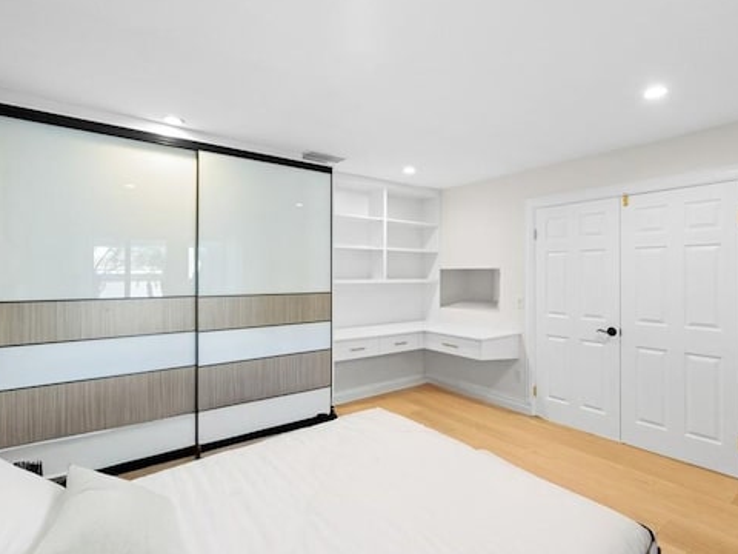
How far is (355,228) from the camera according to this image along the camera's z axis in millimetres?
4704

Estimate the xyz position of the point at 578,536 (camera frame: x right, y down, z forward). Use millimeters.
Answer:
(689, 844, 1328)

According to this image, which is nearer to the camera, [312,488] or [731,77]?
[312,488]

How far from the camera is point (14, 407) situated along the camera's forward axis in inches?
101

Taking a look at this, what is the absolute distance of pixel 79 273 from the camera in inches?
108

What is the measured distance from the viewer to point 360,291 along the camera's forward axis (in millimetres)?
4750

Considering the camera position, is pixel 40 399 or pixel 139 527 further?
pixel 40 399

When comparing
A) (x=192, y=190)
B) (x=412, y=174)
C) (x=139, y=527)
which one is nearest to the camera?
(x=139, y=527)

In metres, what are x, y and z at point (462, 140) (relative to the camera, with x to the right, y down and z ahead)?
(0.75, -1.09, 3.21)

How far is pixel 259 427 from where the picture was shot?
3.51 metres

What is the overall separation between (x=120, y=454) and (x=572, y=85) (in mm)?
3709

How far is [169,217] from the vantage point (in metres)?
3.05

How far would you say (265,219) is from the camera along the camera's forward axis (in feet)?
11.5

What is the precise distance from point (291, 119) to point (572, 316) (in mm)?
2951

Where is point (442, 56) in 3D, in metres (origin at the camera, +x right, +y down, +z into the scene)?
(0.36, -1.07, 1.95)

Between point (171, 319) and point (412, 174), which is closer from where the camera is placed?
point (171, 319)

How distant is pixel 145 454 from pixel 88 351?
0.85 meters

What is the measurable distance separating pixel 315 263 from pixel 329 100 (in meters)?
1.61

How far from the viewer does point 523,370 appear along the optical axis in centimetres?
410

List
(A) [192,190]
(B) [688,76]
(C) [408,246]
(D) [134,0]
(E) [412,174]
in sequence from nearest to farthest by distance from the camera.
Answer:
1. (D) [134,0]
2. (B) [688,76]
3. (A) [192,190]
4. (E) [412,174]
5. (C) [408,246]

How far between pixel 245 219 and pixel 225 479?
6.94 feet

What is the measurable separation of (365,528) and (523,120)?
258 centimetres

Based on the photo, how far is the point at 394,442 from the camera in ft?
6.83
